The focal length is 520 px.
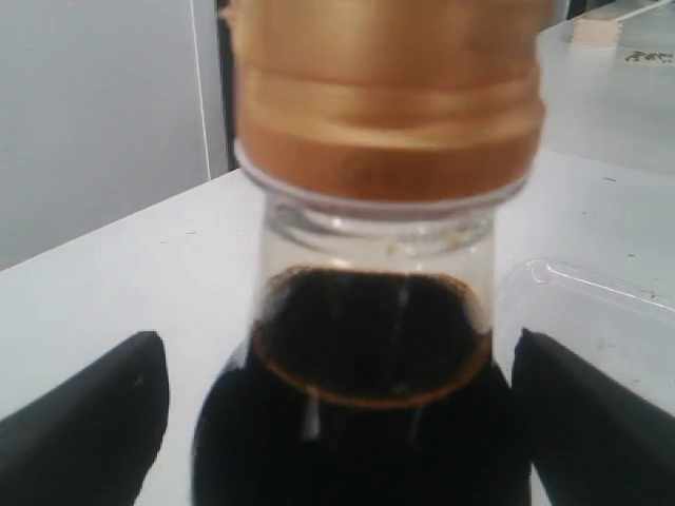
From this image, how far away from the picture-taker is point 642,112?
81.4 centimetres

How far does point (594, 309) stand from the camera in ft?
1.281

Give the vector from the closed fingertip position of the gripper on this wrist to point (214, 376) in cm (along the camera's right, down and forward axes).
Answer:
(-7.9, 6.2, 21.3)

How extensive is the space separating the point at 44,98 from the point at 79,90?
60mm

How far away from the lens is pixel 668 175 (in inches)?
23.68

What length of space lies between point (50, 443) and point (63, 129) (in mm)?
889

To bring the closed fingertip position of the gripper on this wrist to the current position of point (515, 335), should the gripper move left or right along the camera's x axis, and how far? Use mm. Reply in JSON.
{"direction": "right", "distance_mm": 123}

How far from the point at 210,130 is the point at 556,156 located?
716mm

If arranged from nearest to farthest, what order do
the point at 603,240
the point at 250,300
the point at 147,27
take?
the point at 250,300 < the point at 603,240 < the point at 147,27

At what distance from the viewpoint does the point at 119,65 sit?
0.897 m

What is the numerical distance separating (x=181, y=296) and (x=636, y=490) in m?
0.370

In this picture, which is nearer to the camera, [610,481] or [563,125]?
[610,481]

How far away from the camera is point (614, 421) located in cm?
8.1

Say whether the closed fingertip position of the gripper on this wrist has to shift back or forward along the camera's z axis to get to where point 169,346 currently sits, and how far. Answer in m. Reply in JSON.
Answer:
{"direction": "forward", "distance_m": 0.237}

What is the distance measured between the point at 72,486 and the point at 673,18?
2.018 meters

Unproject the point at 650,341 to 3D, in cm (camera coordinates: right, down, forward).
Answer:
(21.6, 7.6, 36.0)

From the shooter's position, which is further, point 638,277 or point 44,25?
point 44,25

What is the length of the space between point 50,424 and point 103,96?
3.019 feet

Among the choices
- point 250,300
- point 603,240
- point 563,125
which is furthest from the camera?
point 563,125

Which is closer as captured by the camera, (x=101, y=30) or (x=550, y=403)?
(x=550, y=403)

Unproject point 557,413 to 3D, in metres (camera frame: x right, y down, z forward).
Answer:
(0.042, 0.035, 0.098)

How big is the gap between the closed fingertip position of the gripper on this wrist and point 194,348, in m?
0.260

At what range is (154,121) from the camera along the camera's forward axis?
995 millimetres

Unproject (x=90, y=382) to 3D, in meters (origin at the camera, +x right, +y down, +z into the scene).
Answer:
(-0.043, 0.026, 0.091)

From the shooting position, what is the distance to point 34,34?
2.499 ft

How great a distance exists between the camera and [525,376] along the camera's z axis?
112 mm

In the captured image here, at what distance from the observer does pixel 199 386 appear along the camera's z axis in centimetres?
32.5
